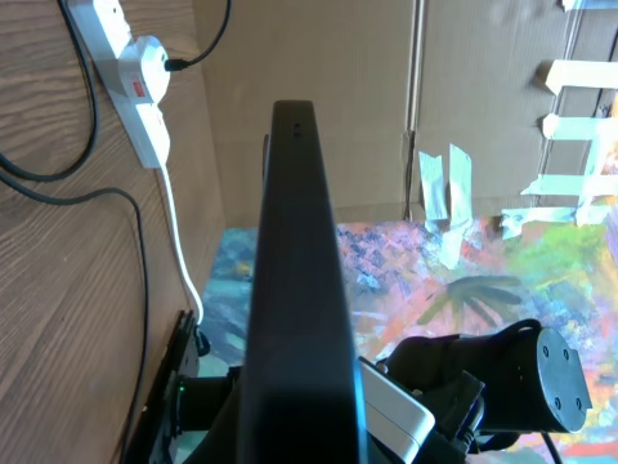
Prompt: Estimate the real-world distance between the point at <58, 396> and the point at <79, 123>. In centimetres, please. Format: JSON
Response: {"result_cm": 23.1}

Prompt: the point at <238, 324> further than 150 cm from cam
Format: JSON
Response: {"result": false}

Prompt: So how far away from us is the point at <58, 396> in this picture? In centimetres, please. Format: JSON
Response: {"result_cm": 31.7}

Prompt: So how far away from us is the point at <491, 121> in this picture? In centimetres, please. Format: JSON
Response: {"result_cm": 92.6}

